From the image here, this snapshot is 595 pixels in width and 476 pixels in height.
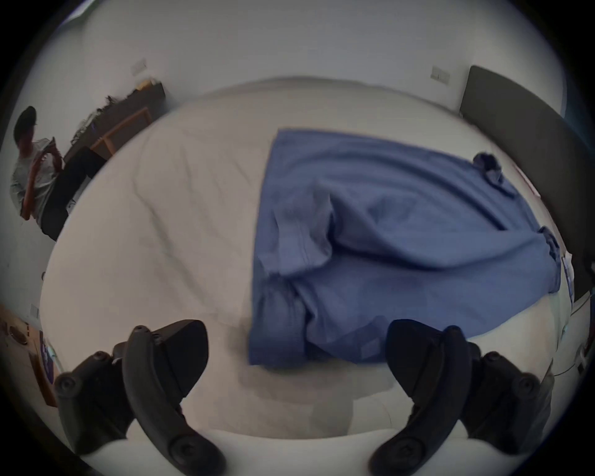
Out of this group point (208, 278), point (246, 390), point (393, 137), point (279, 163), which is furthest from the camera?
point (393, 137)

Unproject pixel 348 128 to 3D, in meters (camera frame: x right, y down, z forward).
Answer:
(0.107, -0.232, 0.316)

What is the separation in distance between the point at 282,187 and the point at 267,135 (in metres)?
0.172

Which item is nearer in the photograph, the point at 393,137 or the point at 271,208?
the point at 271,208

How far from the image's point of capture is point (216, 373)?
0.107m

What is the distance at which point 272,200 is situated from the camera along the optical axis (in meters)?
0.199

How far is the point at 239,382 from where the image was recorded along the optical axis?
10.4cm

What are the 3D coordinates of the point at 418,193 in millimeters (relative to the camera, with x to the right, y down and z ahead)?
(181, -68, 220)

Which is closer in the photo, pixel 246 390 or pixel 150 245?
pixel 246 390

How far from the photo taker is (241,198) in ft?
0.683

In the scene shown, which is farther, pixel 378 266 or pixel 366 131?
pixel 366 131

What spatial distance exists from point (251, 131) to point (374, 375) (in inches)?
16.95

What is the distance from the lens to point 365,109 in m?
0.405

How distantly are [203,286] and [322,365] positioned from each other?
0.414 ft

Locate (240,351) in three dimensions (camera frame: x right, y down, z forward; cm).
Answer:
(-4.6, 9.1, 11.8)

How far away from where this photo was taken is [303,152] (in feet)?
0.819

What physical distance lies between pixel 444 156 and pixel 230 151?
424mm

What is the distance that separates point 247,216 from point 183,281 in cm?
9.9

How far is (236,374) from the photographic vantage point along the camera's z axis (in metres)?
0.108

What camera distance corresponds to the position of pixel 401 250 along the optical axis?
16.1 cm

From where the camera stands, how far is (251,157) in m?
0.260

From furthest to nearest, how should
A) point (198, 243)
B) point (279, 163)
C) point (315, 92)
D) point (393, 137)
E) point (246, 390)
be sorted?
point (315, 92)
point (393, 137)
point (279, 163)
point (198, 243)
point (246, 390)

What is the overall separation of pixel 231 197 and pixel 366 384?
0.243 metres
